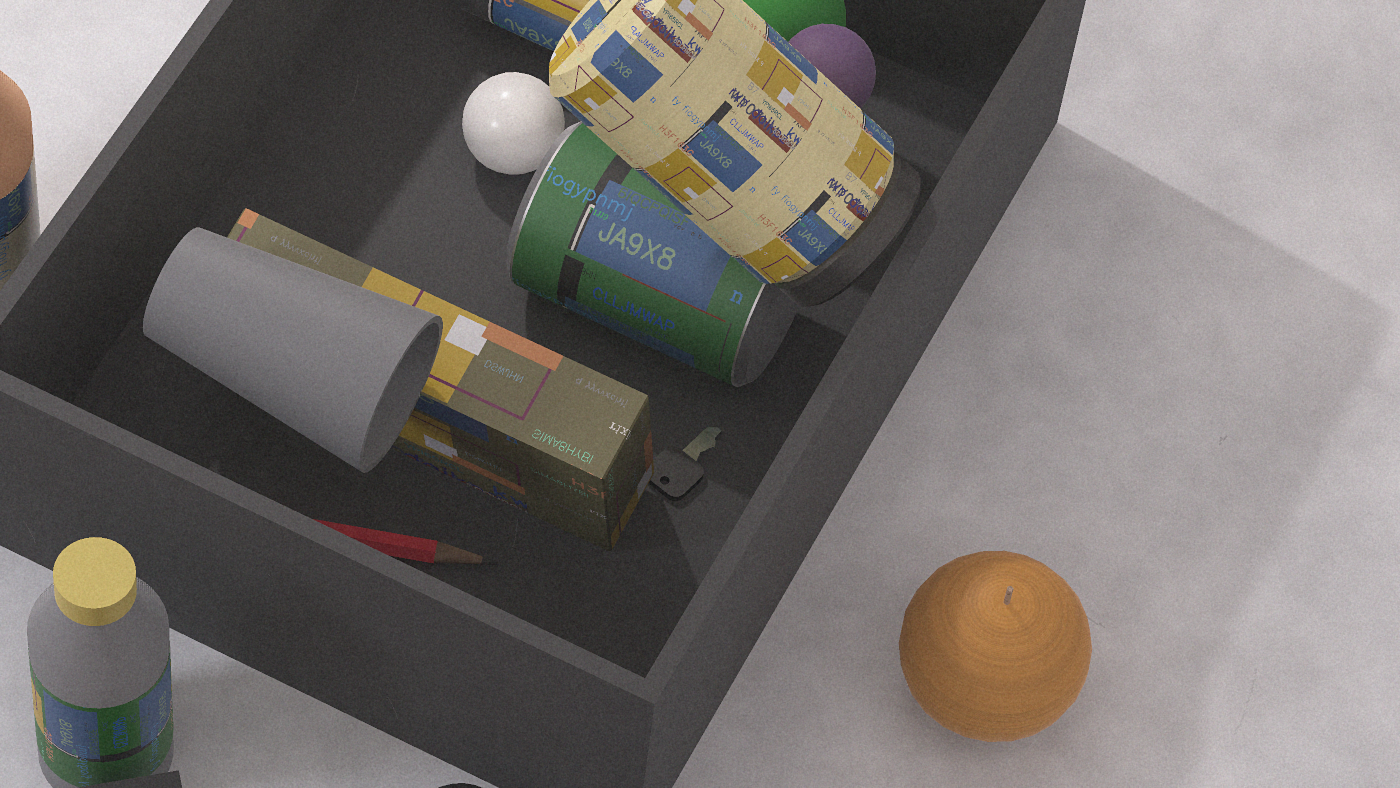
Need depth of the spot at (935, 658) from the camera.
Answer: Approximately 1.83 metres
What distance separates the key seen at (682, 465) from the camera?
Answer: Approximately 1.92 metres
the depth at the spot at (1366, 399)?
Answer: Approximately 1.97 metres
